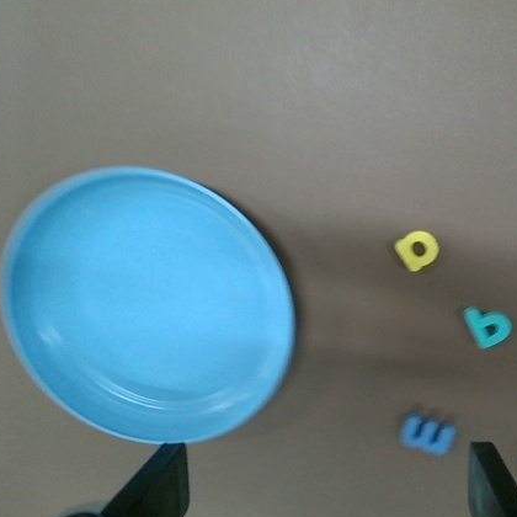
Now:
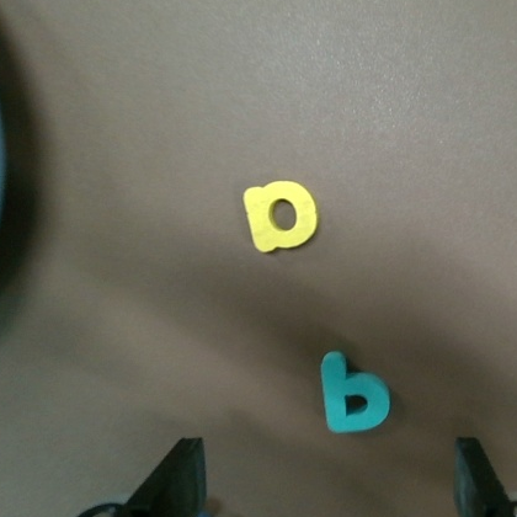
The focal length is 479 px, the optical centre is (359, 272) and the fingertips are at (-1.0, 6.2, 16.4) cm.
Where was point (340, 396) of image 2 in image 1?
[481, 328]
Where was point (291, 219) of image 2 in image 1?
[423, 250]
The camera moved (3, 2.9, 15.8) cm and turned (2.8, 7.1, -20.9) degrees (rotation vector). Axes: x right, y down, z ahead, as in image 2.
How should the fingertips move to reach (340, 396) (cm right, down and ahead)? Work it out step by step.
Match in image 1: (481, 328)
Lens distortion: small
Corrected for the turn = (481, 328) rotated by (-2.8, -7.1, 20.9) degrees = (390, 379)
Shift in x = 390 - 340 = 50 px
Pixels from centre = 390 - 359 = 31 px
Depth = (focal length * move right - pixels from centre * move ahead) / shift = (479 * 3 - 31 * 15.8) / 50 = (1437 - 489.8) / 50 = 947.2 / 50 = 18.9 cm
Right of the camera = (x - centre x) * depth / focal length = (340 - 359) * 18.9 / 479 = -0.7 cm
Down from the camera = (y - centre y) * depth / focal length = (396 - 272) * 18.9 / 479 = 4.9 cm
From the fingertips = (right, down, depth) - fingertips = (-0.7, 4.9, 18.9) - (-1.0, 6.2, 16.4) = (0.3, -1.3, 2.5) cm
Between the fingers? no
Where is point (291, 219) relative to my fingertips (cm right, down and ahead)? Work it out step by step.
Match in image 1: (423, 250)
Lens distortion: small
Corrected for the turn = (423, 250) rotated by (-2.8, -7.1, 20.9) degrees = (364, 286)
Shift in x = 364 - 291 = 73 px
Pixels from centre = 364 - 359 = 5 px
Depth = (focal length * move right - pixels from centre * move ahead) / shift = (479 * 3 - 5 * 15.8) / 73 = (1437 - 79) / 73 = 1358 / 73 = 18.6 cm
Right of the camera = (x - centre x) * depth / focal length = (291 - 359) * 18.6 / 479 = -2.6 cm
Down from the camera = (y - centre y) * depth / focal length = (219 - 272) * 18.6 / 479 = -2.1 cm
From the fingertips = (right, down, depth) - fingertips = (-2.6, -2.1, 18.6) - (-1.0, 6.2, 16.4) = (-1.6, -8.3, 2.2) cm
Between the fingers? no
